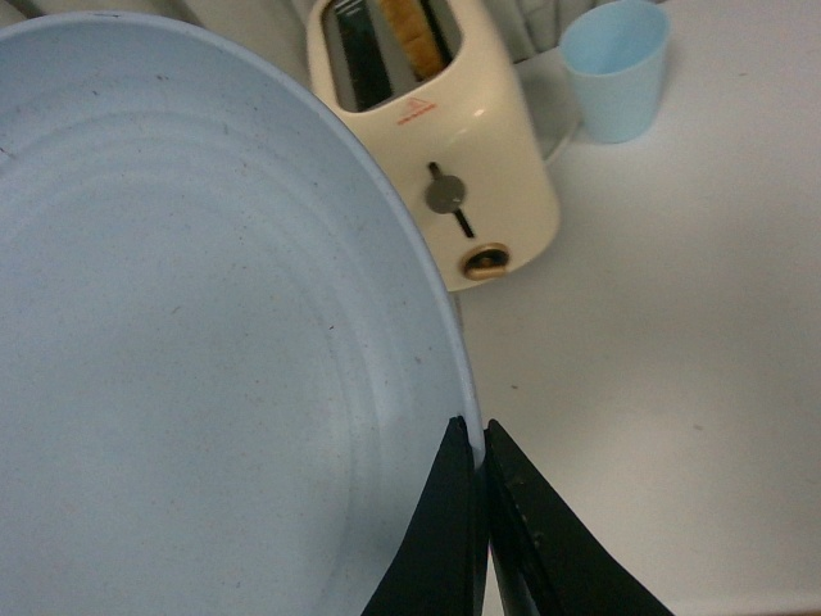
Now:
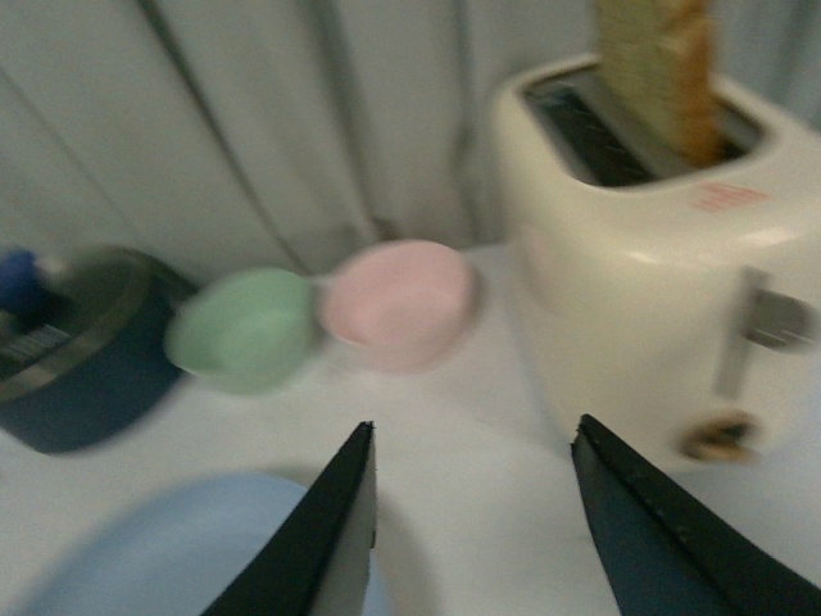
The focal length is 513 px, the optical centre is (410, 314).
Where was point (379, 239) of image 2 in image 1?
hidden
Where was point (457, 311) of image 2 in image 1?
hidden
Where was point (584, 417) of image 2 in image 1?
on the gripper
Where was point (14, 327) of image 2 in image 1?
out of view
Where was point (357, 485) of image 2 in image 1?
on the gripper
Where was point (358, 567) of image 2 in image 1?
on the gripper
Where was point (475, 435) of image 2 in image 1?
hidden
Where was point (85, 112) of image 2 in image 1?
out of view
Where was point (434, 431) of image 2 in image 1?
hidden
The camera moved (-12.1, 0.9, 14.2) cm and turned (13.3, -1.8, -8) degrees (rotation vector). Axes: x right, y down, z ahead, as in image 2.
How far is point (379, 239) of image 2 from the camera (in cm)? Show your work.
In image 1: hidden, so can't triangulate
Depth: about 45.1 cm
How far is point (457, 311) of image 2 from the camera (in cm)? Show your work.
In image 1: hidden, so can't triangulate
Depth: about 37.2 cm
